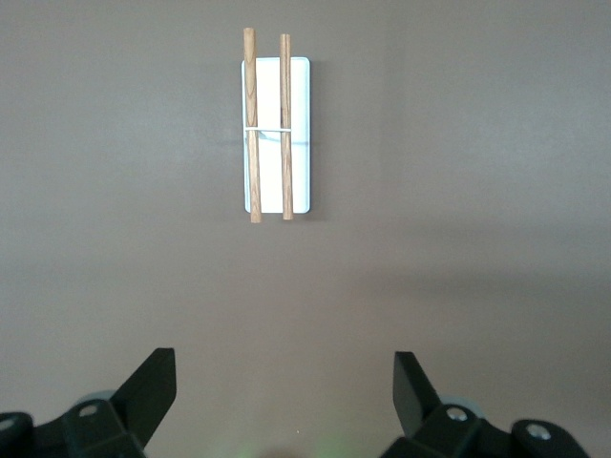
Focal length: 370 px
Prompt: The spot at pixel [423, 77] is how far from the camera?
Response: About 22.2in.

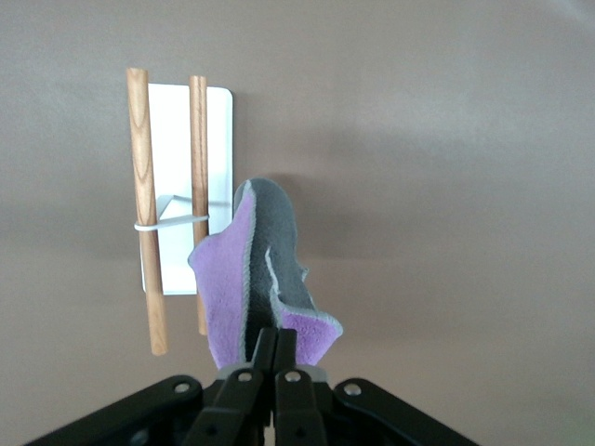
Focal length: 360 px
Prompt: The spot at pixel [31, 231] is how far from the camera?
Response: About 15.7in.

